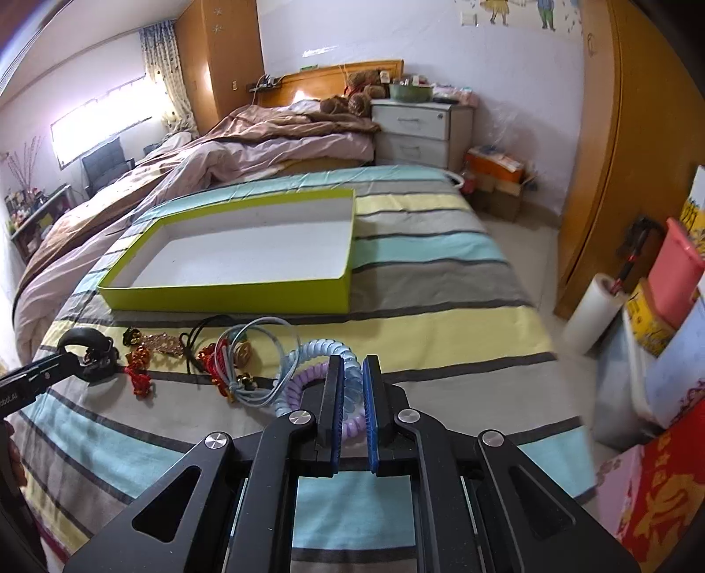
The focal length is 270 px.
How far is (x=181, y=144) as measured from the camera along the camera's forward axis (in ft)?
6.208

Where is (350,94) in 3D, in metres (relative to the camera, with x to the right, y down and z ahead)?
(0.003, -1.133, 1.226)

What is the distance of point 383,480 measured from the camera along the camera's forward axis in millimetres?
111

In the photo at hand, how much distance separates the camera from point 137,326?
0.652 ft

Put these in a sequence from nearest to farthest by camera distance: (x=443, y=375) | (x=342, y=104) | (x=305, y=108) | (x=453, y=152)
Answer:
(x=443, y=375) < (x=453, y=152) < (x=342, y=104) < (x=305, y=108)

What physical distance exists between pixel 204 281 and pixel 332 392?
200 millimetres

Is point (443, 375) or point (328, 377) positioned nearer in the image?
point (328, 377)

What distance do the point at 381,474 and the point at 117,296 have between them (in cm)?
28.2

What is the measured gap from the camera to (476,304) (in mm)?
188

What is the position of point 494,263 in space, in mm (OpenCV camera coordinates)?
(129, -29, 217)

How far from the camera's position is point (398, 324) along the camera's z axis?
18.3cm

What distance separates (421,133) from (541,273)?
0.802 metres

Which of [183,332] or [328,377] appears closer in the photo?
[328,377]

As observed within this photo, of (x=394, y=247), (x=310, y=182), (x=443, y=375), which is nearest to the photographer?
(x=443, y=375)

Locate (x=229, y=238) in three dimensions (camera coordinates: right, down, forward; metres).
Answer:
(-0.139, -0.066, 0.285)

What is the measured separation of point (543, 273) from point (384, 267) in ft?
3.503

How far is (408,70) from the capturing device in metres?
1.194

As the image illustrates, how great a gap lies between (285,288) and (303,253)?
8.0cm

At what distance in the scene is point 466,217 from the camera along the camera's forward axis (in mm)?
280

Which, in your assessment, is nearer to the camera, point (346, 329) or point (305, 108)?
point (346, 329)

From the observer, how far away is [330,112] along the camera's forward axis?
3.916ft

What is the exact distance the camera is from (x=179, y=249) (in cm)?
28.6
